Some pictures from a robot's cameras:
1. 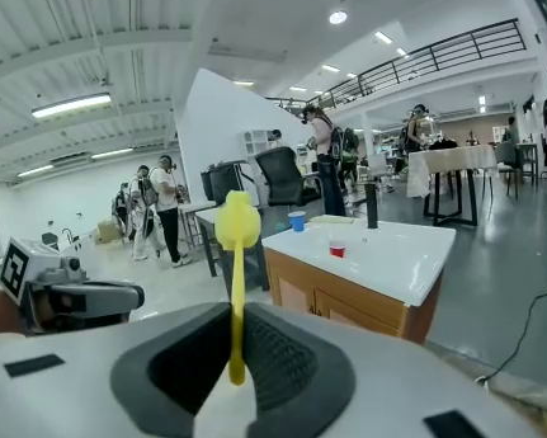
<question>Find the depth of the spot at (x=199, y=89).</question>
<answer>It's 3.16 meters away.</answer>
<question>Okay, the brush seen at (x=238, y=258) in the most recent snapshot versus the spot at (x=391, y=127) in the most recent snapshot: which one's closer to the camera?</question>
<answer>The brush seen at (x=238, y=258) in the most recent snapshot is in front.</answer>
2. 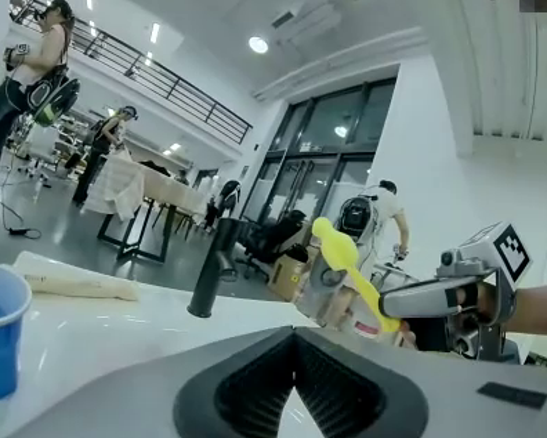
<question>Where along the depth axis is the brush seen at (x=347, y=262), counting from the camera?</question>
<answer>It's roughly 0.19 meters from the lens.</answer>
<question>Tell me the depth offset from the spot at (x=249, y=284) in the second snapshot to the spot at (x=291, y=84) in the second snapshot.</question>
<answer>2.71 meters more distance.</answer>
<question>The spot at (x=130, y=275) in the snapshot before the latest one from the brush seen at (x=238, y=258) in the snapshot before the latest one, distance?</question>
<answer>approx 3.05 meters</answer>
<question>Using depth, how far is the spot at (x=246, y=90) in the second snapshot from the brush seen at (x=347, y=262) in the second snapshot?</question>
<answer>My estimate is 6.95 meters.</answer>
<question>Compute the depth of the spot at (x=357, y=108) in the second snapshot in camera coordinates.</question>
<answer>About 3.81 meters.</answer>
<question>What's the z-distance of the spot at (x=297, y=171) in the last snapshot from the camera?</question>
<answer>Roughly 4.51 meters.</answer>
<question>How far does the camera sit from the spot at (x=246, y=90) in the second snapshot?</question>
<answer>Estimated at 5.83 meters.</answer>
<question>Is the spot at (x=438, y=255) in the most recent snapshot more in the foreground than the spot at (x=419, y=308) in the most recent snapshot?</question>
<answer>No.</answer>
